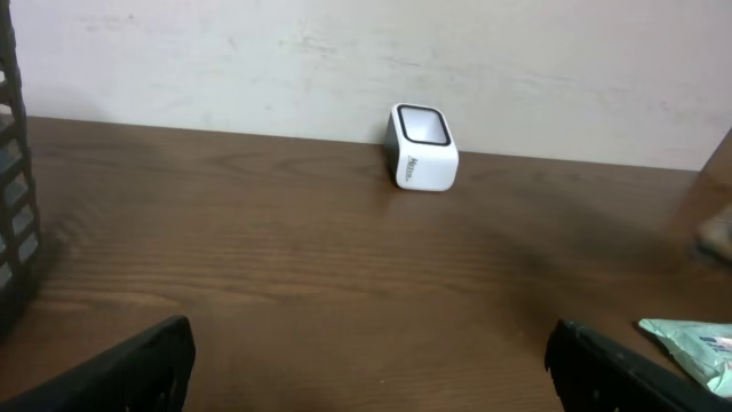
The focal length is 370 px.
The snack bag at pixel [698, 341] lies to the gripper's right.
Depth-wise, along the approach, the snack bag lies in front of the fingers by 0.180 m.
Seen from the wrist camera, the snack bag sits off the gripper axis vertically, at 0.189 m down.
